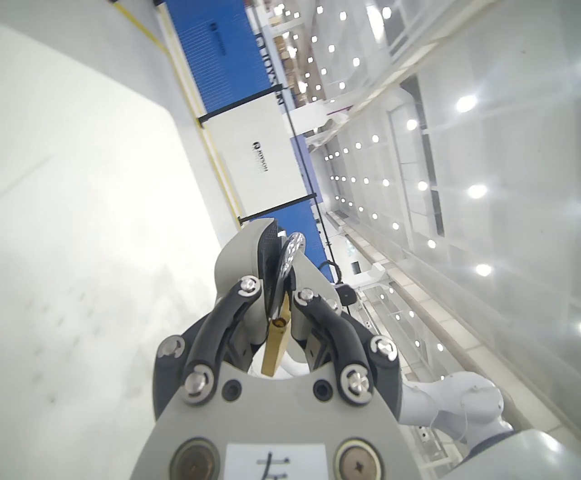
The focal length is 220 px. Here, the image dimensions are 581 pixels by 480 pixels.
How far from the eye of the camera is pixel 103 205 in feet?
0.89

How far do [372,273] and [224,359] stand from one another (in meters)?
7.41

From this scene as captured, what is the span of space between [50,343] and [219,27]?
11.052 feet

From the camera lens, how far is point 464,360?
4332mm

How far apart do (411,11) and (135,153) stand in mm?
5586

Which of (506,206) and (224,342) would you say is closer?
(224,342)

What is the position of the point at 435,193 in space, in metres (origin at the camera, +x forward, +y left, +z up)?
(4.666, -3.372, 1.039)

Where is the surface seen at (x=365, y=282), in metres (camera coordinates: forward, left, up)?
(6.809, -2.612, -1.298)

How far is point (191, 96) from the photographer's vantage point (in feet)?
8.50

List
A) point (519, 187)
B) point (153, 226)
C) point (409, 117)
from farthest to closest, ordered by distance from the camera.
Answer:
point (409, 117), point (519, 187), point (153, 226)

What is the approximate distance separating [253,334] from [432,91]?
5621 mm

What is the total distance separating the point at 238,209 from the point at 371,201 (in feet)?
18.15

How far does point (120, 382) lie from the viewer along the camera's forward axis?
22.8 cm

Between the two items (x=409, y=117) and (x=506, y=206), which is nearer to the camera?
(x=506, y=206)

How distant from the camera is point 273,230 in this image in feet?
0.40

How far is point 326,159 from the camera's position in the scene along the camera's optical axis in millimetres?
7902

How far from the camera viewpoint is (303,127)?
6176 millimetres

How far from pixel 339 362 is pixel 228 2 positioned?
139.33 inches

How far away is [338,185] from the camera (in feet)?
26.45

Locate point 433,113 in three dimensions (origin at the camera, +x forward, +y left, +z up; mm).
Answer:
(4085, -2966, 2488)

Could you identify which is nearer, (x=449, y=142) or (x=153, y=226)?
(x=153, y=226)

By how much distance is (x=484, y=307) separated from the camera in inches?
165.27

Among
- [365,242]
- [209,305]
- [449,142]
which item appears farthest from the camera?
[365,242]
